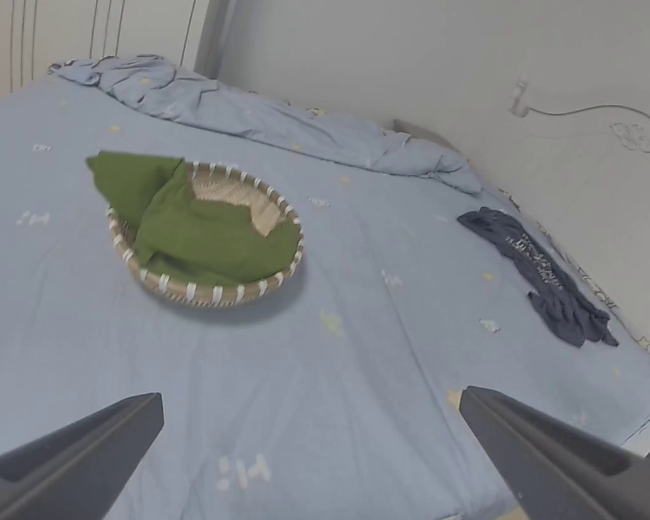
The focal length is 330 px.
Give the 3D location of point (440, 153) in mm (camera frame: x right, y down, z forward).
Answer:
(473, -426, 1243)

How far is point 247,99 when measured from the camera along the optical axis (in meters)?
0.979

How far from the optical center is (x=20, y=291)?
303mm

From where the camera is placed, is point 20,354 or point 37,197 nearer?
point 20,354

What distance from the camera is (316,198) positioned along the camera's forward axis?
2.464 ft

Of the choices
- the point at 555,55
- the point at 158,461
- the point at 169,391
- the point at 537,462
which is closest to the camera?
the point at 537,462

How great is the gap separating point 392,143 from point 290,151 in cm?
43.1

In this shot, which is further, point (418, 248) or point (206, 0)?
point (206, 0)

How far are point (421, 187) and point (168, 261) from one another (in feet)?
3.159

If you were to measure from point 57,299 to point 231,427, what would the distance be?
259 mm

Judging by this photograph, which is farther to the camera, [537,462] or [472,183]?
[472,183]

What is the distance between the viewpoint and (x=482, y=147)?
1.698 metres

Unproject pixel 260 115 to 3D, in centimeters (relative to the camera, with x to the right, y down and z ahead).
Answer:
(-19.6, -44.4, 93.6)

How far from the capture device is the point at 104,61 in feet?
2.738

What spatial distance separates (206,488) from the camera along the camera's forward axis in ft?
0.835

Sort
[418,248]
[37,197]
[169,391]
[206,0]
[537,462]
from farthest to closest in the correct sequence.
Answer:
[206,0] → [418,248] → [37,197] → [169,391] → [537,462]

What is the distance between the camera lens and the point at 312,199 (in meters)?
0.738

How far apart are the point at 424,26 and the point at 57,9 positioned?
6.227 feet

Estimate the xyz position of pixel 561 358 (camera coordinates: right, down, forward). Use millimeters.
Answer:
(527, 225, 622)

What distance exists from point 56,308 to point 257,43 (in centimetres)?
177.0

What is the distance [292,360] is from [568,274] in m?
1.006

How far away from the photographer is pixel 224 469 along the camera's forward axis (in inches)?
10.81

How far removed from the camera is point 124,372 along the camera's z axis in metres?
0.303
